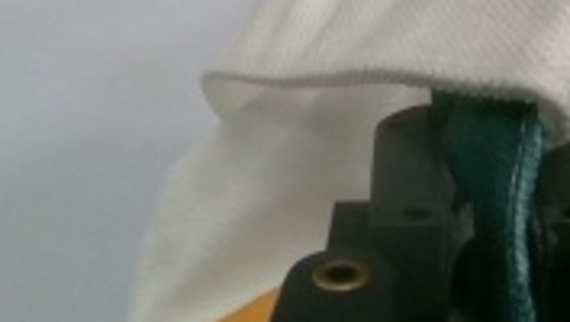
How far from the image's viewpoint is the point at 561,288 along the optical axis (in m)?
0.077

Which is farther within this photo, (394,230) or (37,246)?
(37,246)

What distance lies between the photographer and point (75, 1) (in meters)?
0.330

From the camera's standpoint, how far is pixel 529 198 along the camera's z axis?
8.1 centimetres

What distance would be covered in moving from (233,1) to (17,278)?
16.0 cm

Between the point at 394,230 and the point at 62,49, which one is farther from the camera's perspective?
the point at 62,49

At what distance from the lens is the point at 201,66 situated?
319 millimetres

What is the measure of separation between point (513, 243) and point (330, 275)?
2.2 cm

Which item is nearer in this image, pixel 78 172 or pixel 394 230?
pixel 394 230

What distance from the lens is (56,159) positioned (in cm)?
28.4

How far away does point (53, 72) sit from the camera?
30.6 cm

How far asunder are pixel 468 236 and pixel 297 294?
0.087 ft

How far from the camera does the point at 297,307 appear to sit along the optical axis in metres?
0.069

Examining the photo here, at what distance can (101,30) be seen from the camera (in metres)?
0.322

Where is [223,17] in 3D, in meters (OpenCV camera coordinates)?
(-0.028, -0.068, 0.337)

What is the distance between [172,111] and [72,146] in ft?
0.135

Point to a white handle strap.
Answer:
(442,30)

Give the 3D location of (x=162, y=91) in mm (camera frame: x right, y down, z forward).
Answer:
(-51, -30, 309)
